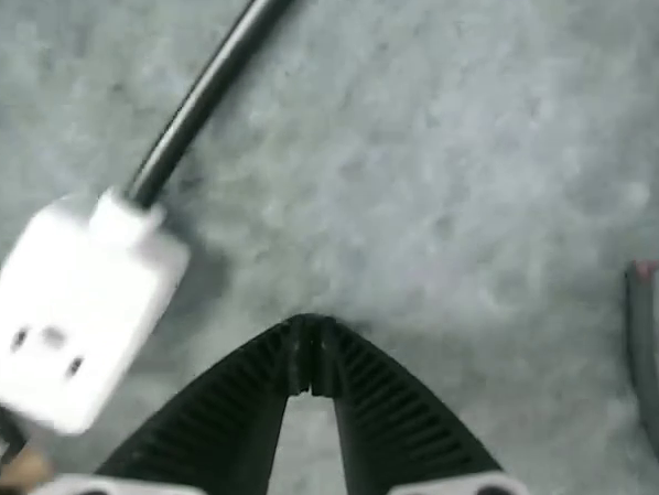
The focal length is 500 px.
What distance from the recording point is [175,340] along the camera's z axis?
5.02 inches

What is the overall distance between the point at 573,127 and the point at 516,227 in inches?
0.86

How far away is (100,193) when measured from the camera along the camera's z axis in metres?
0.109

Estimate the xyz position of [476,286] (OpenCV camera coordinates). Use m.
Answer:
(0.033, 0.009, 0.109)

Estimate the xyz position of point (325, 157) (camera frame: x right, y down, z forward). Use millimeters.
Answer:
(-1, -18, 99)

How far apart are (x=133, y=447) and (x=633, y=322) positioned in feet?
0.335

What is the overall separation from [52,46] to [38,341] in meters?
0.057

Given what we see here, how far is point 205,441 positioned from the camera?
0.293 ft

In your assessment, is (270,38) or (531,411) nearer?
(270,38)

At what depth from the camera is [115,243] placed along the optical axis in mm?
97

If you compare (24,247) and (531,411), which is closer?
(24,247)

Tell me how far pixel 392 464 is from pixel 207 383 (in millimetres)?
41

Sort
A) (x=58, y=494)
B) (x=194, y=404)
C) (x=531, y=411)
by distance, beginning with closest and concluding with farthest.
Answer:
1. (x=58, y=494)
2. (x=194, y=404)
3. (x=531, y=411)

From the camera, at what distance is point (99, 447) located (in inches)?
6.00

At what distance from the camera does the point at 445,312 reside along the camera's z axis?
113 millimetres

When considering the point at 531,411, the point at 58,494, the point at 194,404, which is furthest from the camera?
the point at 531,411

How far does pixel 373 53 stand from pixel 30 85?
6.7 cm

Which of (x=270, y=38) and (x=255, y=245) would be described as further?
(x=255, y=245)

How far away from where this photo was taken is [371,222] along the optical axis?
10.4 centimetres

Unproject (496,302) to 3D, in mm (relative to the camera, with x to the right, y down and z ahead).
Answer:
(37, 12, 110)

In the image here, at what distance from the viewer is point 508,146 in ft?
0.305

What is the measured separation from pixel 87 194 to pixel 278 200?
0.137 ft

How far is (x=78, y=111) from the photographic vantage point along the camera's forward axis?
10.1 cm
